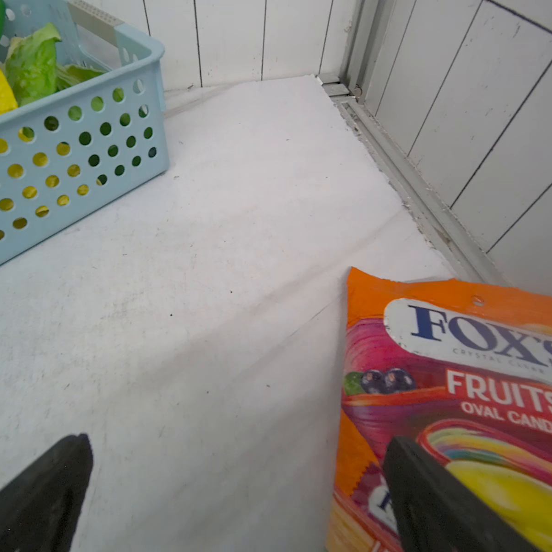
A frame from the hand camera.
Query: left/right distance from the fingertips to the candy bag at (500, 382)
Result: Right 119 mm.
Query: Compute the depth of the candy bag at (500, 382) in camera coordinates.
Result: 140 mm.
